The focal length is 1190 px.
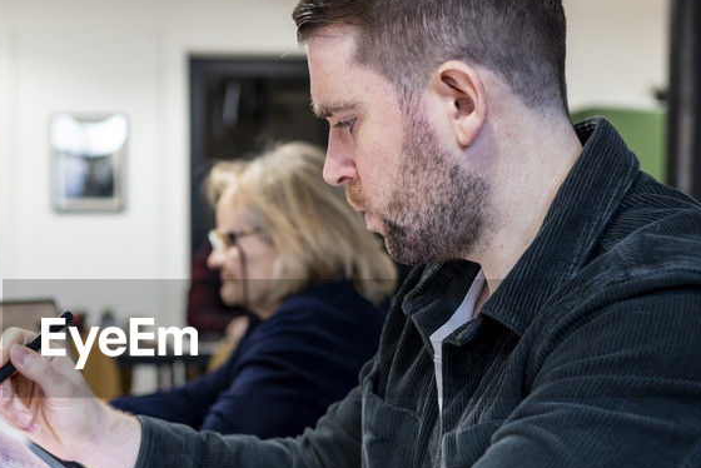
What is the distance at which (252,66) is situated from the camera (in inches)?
232

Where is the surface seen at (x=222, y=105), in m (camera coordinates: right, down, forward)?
(-0.63, -0.63, 5.89)

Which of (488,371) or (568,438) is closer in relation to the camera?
(568,438)

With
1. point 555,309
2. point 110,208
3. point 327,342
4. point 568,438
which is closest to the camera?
point 568,438

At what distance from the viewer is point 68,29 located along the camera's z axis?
5652 millimetres

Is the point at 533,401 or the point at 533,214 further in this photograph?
the point at 533,214

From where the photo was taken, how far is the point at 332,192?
7.18 feet

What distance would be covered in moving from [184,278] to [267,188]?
12.0 ft

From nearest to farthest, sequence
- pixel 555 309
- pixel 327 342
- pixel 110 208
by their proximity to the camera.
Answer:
pixel 555 309 → pixel 327 342 → pixel 110 208

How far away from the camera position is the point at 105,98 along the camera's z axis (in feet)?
18.7

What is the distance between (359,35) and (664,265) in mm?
333

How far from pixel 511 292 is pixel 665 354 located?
0.53 feet

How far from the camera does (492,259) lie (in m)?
1.06

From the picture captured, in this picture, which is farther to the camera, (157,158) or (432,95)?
(157,158)

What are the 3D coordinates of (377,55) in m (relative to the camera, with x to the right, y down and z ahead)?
(0.02, -0.15, 1.03)

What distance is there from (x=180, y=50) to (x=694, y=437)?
17.0 feet

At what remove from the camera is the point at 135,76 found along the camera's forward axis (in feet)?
18.8

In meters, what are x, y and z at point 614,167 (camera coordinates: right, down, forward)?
(0.21, -0.05, 1.00)

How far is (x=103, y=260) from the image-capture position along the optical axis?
5.66m

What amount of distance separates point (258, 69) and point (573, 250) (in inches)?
199

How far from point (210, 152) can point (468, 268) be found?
15.8 feet

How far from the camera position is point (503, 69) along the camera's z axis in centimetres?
103

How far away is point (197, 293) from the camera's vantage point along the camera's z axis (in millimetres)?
5157
